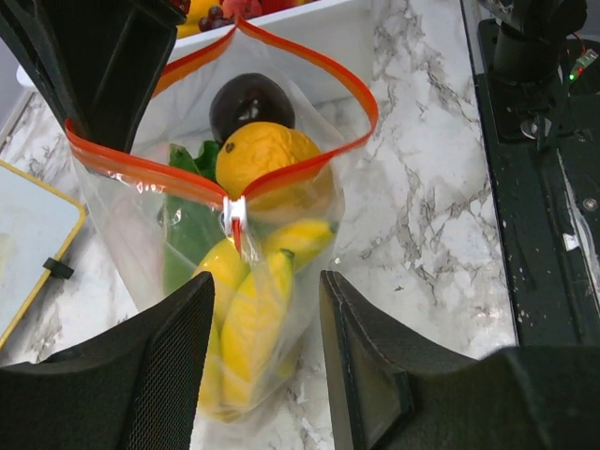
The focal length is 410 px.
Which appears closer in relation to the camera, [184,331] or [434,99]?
[184,331]

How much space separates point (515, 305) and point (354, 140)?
245 mm

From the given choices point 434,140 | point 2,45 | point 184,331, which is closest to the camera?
point 184,331

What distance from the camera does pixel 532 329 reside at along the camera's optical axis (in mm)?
337

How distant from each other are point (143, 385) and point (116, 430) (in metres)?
0.012

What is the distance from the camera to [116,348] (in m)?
0.077

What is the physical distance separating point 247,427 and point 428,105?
1.299ft

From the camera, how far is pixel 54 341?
1.411 ft

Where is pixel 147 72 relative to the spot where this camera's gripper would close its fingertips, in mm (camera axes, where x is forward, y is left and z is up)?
(49, 63, 95)

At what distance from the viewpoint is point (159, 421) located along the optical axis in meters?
0.080

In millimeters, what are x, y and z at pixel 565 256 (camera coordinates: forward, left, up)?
(361, -233, -28)

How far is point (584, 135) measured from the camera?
0.413 metres

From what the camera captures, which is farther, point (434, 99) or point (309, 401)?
point (434, 99)

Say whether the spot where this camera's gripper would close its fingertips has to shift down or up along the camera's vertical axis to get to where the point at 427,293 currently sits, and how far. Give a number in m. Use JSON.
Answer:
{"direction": "down", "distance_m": 0.042}

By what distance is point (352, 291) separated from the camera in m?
0.121

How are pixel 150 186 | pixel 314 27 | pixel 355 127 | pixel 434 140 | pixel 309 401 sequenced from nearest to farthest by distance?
pixel 150 186
pixel 309 401
pixel 314 27
pixel 434 140
pixel 355 127

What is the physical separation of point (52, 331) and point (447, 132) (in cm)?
49.2

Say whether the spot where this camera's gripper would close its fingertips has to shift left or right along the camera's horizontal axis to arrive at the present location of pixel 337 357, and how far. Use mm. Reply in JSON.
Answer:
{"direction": "right", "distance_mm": 22}

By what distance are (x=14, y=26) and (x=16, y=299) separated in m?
0.367

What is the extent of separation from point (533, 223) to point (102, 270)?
459 millimetres

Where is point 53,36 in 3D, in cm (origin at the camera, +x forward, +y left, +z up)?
(15.7, 9.7, 7.5)

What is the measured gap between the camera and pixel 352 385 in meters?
0.084

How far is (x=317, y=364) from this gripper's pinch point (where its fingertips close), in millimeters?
237

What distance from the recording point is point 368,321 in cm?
9.6

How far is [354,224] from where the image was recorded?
1.390ft

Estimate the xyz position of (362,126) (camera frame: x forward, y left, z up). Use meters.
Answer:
(0.490, -0.074, 0.118)

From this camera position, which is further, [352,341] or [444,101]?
[444,101]
